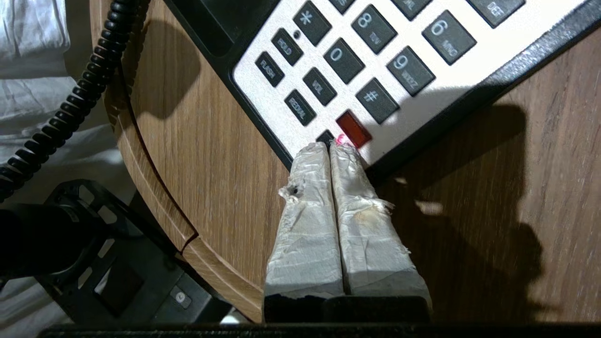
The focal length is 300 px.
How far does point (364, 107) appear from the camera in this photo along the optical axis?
116 mm

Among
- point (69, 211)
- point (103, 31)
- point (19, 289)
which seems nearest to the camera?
point (103, 31)

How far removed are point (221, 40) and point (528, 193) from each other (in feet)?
0.52

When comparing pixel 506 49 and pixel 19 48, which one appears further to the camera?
pixel 19 48

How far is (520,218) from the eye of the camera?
0.13m

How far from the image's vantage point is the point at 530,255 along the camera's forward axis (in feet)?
0.44

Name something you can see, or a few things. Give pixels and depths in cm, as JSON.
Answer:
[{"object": "red key", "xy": [353, 128], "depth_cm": 12.1}, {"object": "keypad", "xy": [376, 60], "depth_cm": 11.1}]

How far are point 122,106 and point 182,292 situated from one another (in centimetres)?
25.1

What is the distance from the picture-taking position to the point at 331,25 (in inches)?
4.55

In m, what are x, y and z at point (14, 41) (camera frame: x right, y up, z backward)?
(-0.297, 0.133, -0.303)

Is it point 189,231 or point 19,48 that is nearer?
point 189,231

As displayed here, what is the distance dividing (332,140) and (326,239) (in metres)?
0.06

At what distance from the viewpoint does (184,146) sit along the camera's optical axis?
20.7 centimetres

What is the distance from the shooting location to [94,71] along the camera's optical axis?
0.20 m

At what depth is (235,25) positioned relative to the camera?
5.75 inches

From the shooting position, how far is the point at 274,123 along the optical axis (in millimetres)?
139

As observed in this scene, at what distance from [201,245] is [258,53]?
0.13m

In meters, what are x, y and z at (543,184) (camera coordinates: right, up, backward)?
(0.103, -0.006, -0.128)
